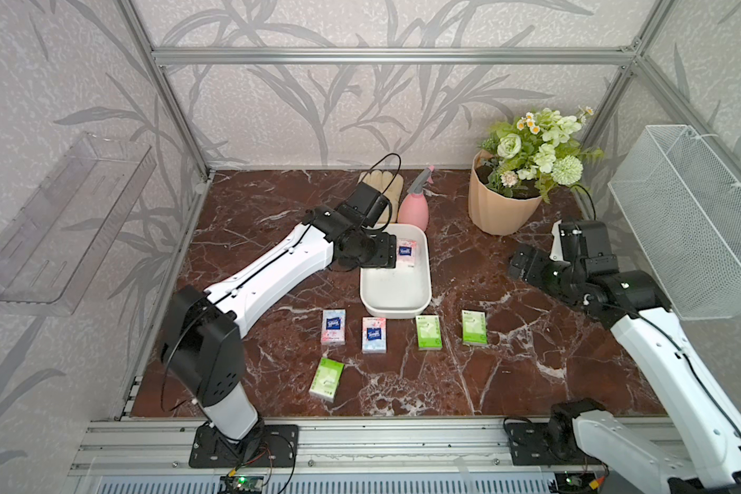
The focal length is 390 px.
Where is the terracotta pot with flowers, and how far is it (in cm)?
(523, 160), 87.5 cm
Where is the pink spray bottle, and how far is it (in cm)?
(413, 206), 98.9 cm
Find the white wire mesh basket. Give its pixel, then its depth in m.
(710, 244), 0.632 m
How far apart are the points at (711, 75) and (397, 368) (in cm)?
88.2
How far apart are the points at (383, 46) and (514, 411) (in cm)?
87.3
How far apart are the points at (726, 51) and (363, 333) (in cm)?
91.8
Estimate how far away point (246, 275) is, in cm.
49.6
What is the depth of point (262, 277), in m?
0.500
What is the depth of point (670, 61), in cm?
87.9
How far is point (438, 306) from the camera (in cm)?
93.9
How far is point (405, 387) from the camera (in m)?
0.820
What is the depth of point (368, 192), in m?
0.657
